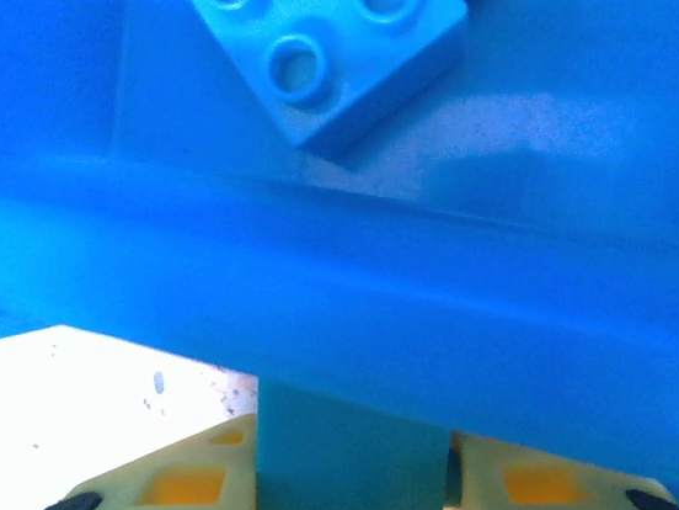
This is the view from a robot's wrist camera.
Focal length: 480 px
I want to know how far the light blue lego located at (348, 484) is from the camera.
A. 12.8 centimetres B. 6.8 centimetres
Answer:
B
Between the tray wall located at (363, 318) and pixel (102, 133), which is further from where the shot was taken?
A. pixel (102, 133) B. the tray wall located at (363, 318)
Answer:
A
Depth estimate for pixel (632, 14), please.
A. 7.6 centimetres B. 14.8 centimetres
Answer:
A
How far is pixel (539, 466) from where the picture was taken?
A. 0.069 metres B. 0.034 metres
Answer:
A
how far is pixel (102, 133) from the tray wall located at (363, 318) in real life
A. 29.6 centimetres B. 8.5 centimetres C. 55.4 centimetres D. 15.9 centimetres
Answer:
B
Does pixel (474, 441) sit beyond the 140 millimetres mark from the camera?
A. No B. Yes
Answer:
A
